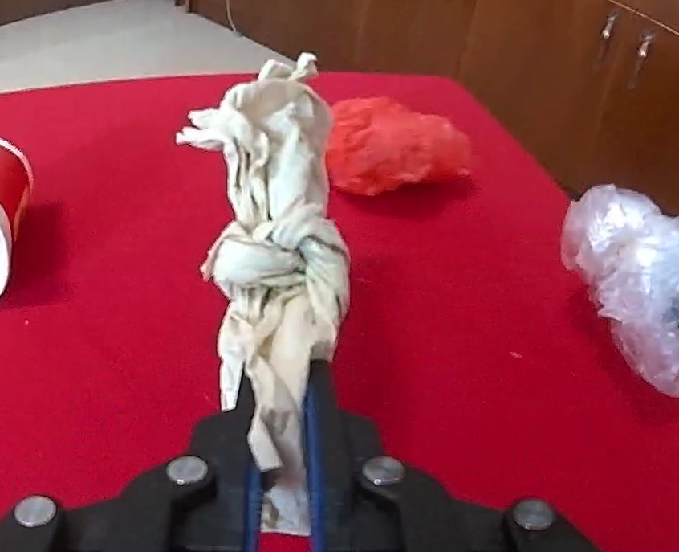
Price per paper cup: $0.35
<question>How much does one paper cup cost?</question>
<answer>$0.35</answer>
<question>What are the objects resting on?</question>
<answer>A red-covered table</answer>
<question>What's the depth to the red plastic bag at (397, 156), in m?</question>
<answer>0.29</answer>
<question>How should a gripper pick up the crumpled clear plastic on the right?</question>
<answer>Close gently on a bunched part of it, since it is light and squashes easily.</answer>
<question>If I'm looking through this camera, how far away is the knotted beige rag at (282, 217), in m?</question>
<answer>0.14</answer>
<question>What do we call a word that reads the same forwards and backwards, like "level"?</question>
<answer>It is called a palindrome.</answer>
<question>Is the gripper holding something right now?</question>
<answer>Yes, it has a piece of knotted cloth between its jaws.</answer>
